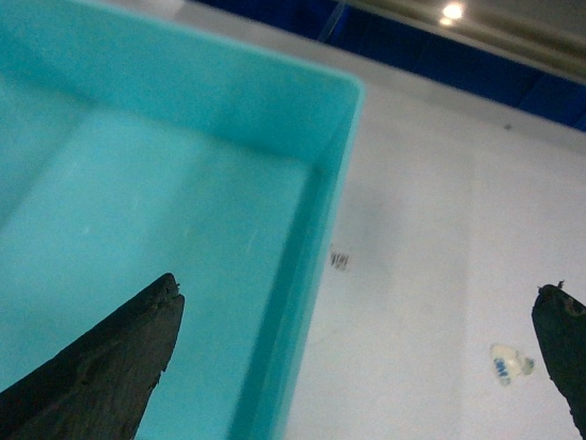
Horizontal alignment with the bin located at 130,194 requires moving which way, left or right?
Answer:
Left
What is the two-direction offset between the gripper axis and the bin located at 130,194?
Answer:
158mm to the left, 95mm down
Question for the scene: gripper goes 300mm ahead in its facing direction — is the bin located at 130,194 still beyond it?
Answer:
No
